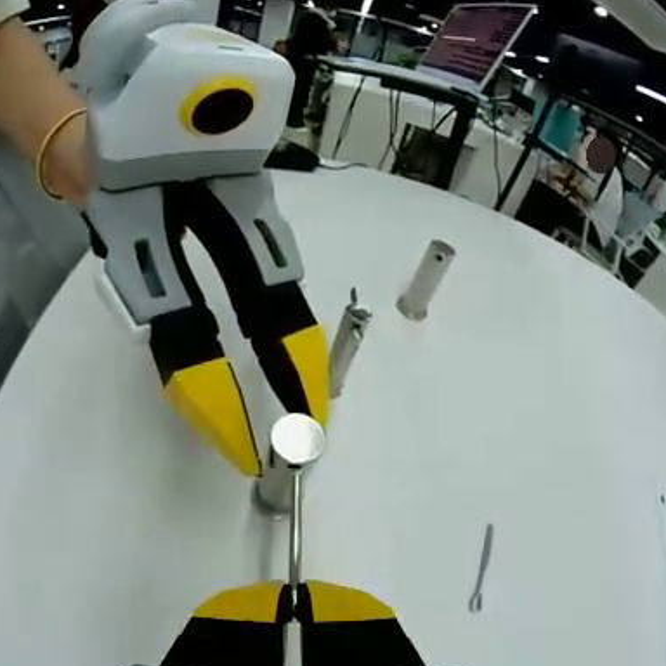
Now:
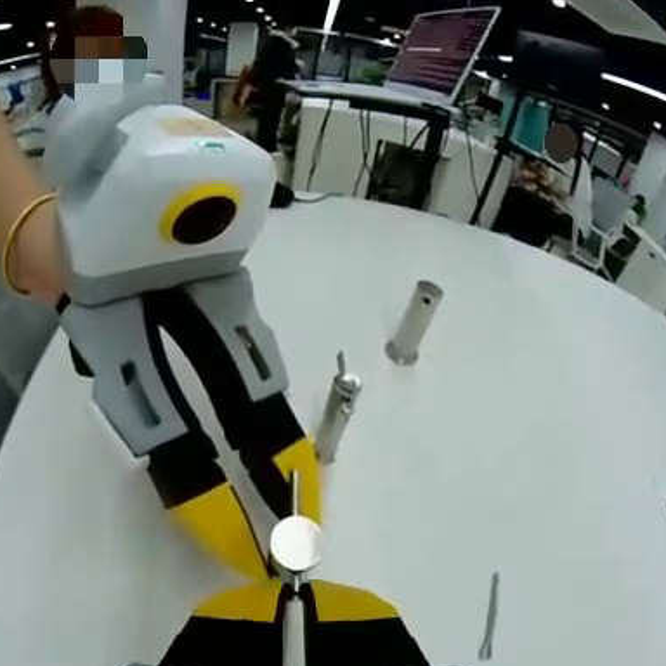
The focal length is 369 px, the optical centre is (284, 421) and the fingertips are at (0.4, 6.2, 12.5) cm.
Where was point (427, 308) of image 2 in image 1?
[439, 266]
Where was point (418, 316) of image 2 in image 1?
[430, 273]
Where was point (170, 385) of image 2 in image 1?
[181, 266]
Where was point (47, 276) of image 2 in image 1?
[77, 179]
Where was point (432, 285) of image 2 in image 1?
[446, 245]
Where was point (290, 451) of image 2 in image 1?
[299, 337]
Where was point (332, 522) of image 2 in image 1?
[333, 450]
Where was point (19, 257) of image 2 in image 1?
[52, 164]
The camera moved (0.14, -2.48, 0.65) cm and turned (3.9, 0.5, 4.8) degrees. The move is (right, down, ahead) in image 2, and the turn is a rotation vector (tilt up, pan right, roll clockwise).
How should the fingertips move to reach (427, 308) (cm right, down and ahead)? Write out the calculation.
Match in image 1: (439, 266)
Lens distortion: too large to triangulate
Estimated depth: about 22.3 cm
Right of the camera: about 9.5 cm
Down from the camera: about -7.5 cm
From the fingertips = (right, down, depth) - fingertips = (9.5, -7.5, 22.3) - (0.4, 6.2, 12.5) = (9.1, -13.7, 9.8) cm
Between the fingers? no
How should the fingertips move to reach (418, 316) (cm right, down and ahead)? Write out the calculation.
Match in image 1: (430, 273)
Lens distortion: too large to triangulate
Estimated depth: about 23.0 cm
Right of the camera: about 9.1 cm
Down from the camera: about -7.1 cm
From the fingertips = (right, down, depth) - fingertips = (9.1, -7.1, 23.0) - (0.4, 6.2, 12.5) = (8.7, -13.3, 10.5) cm
Between the fingers? no
